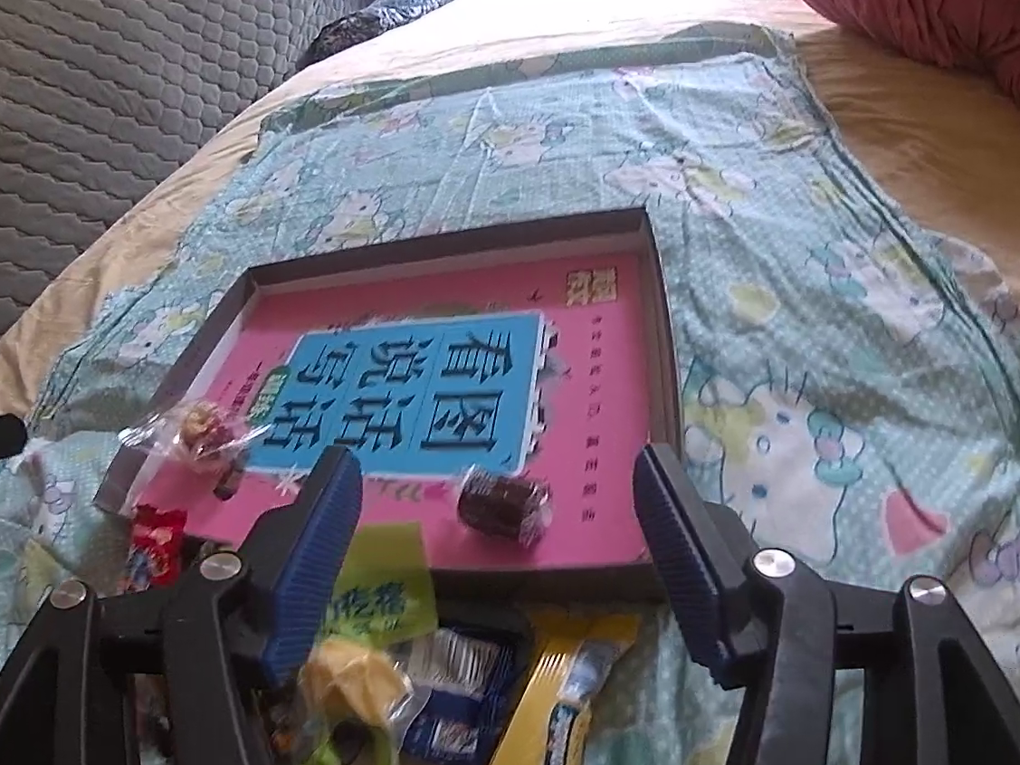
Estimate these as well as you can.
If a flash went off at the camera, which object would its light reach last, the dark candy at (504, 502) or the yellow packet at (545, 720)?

the dark candy

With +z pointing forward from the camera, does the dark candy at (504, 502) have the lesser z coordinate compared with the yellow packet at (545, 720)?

no

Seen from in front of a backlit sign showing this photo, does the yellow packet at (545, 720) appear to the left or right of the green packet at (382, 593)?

right

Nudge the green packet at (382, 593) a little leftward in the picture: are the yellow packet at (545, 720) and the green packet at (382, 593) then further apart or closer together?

further apart

